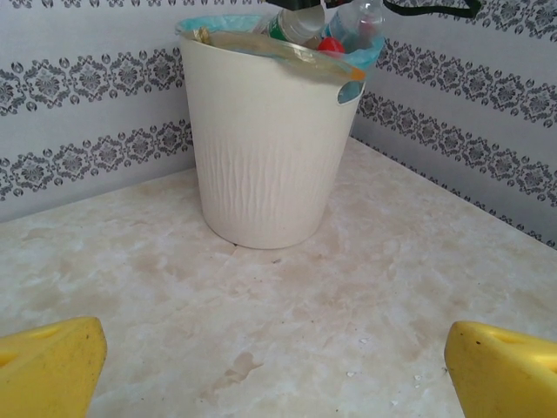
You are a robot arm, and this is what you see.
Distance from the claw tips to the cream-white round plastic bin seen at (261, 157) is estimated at 13.8 in.
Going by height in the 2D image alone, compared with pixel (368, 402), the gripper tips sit higher.
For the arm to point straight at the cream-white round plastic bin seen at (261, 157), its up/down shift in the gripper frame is 2.2 in down.
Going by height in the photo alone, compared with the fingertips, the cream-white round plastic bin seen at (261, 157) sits higher.
